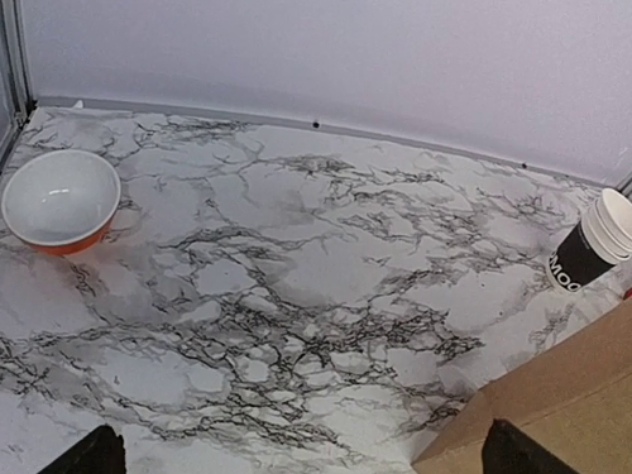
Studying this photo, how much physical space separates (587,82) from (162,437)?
0.771 metres

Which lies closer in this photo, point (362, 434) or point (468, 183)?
point (362, 434)

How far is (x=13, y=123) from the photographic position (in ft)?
1.566

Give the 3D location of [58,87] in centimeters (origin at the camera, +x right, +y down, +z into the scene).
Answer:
(-35.9, -20.9, 49.8)

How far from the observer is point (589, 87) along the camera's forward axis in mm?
599

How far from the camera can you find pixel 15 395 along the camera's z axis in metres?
0.278

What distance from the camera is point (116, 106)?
515 mm

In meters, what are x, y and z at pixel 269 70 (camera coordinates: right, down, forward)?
(-0.060, -0.221, 0.535)

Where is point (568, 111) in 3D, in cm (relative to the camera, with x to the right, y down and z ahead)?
(44.3, -21.6, 63.8)

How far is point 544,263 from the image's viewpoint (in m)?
0.560

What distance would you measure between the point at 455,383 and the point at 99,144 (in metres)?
0.485

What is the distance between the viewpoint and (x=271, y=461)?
314 mm

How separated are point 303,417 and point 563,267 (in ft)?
1.321

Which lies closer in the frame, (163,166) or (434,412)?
(434,412)

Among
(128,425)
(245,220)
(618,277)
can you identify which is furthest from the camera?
(618,277)

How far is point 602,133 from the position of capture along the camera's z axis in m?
0.686

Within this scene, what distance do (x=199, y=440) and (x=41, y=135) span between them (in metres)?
0.405

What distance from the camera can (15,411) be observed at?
0.885 ft

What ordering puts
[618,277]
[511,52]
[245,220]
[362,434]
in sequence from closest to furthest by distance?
[362,434], [245,220], [511,52], [618,277]

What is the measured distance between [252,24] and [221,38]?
43mm

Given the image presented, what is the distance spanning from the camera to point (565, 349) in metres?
0.283

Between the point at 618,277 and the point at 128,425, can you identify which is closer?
the point at 128,425

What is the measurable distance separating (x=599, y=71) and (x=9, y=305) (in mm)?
866
